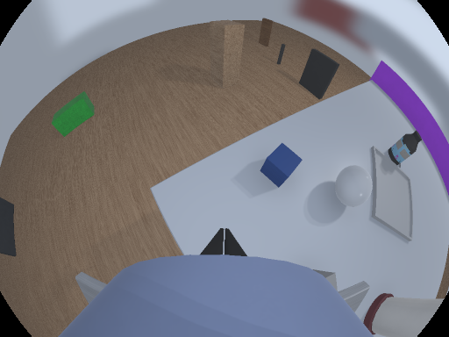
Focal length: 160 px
Q1. From fingertips to the ball, what's the distance? Use a full sentence.
A1. The ball sits 18.8 cm from the gripper's fingertips.

Q2. which one closer to gripper, the tray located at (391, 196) or the block located at (281, 164)? Use a full sentence.
A2. When the tray and the block located at (281, 164) are compared by distance to the fingertips, the closer is the block.

Q3. what is distance of the point at (332, 138) to the camera
Use a full sentence.
A3. The distance from the camera to the point at (332, 138) is 27.9 cm.

Q4. Looking at this wrist-camera photo, should the end effector go up or down to be pointed right at the point at (367, 185)? Use a full sentence.
A4. In the wrist camera frame, the gripper points at the point at (367, 185) by going up.

Q5. How distant is the point at (328, 237) from the gripper fingertips? Tell me briefly.
A5. Distance from the fingertips to the point at (328, 237): 17.5 cm.

